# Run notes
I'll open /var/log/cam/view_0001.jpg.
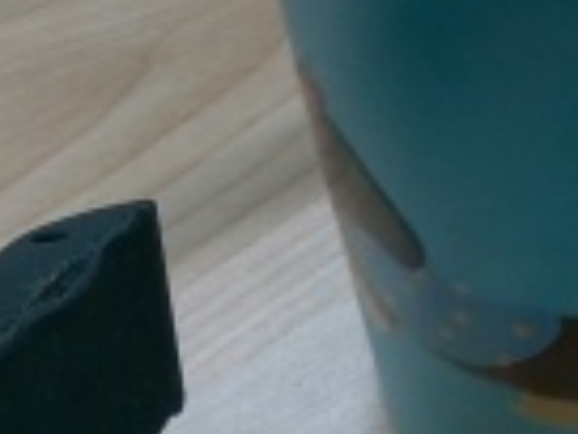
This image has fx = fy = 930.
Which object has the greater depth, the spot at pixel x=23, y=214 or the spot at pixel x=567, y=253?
spot at pixel x=23, y=214
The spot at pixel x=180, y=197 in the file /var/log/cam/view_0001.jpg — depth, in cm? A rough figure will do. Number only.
19
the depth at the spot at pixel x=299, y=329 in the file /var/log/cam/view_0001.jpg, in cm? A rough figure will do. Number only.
16
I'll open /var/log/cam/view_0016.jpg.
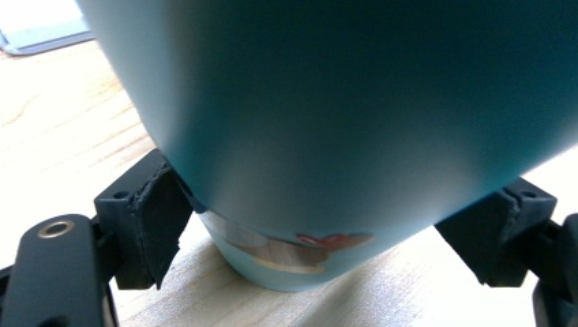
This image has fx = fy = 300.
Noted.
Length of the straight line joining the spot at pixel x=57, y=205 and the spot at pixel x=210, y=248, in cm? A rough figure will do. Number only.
6
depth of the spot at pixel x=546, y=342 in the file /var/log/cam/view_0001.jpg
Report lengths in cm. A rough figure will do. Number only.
9
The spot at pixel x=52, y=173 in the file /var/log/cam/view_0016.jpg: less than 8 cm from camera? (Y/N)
N
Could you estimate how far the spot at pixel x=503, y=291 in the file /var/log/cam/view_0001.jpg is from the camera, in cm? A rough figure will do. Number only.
9
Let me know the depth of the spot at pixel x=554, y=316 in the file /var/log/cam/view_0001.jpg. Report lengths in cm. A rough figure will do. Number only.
9
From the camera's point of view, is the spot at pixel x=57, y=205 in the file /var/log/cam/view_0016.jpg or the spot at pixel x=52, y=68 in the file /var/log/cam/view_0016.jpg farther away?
spot at pixel x=52, y=68 in the file /var/log/cam/view_0016.jpg
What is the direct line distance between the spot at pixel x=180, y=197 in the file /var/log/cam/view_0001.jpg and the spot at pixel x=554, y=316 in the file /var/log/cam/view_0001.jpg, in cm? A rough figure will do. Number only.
11
